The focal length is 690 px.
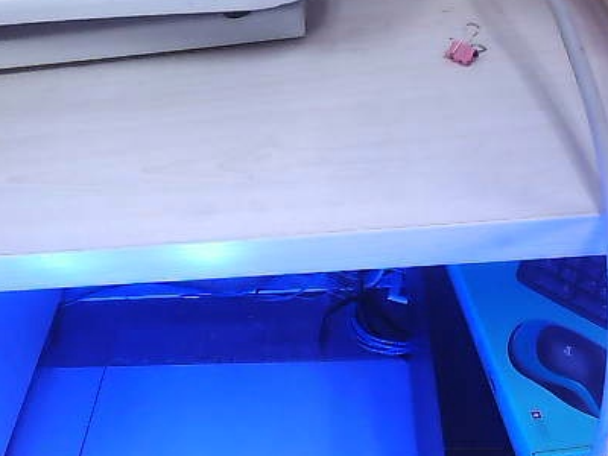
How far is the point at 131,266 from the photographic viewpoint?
319 mm

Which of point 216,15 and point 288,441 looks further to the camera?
point 288,441

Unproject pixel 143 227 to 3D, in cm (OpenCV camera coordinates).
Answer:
(-7.5, 0.0, 32.0)

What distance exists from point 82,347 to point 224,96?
3.060ft

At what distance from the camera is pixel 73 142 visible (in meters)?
0.37

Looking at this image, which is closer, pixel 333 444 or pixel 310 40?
pixel 310 40

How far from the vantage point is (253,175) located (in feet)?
1.11

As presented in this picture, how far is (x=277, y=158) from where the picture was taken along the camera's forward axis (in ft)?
1.13

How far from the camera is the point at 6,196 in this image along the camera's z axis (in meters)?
0.35

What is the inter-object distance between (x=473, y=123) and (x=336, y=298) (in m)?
0.91

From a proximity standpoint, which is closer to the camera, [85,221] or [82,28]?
[85,221]

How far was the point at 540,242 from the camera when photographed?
0.30 metres

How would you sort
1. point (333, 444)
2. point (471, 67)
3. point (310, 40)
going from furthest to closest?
1. point (333, 444)
2. point (310, 40)
3. point (471, 67)

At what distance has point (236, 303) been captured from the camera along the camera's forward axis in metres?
1.25

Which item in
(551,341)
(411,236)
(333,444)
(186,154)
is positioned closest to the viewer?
(411,236)

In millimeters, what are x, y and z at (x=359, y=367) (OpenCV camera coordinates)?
(89, 225, 1135)

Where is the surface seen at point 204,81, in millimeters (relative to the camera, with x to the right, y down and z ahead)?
(-59, -86, 402)

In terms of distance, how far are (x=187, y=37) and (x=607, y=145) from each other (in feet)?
0.78

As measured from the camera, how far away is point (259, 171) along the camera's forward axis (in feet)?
1.11

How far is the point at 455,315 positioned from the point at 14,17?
459mm

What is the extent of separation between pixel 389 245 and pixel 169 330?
0.97 metres

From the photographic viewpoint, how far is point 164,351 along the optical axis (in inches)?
46.66

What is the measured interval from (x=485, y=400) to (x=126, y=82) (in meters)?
0.39
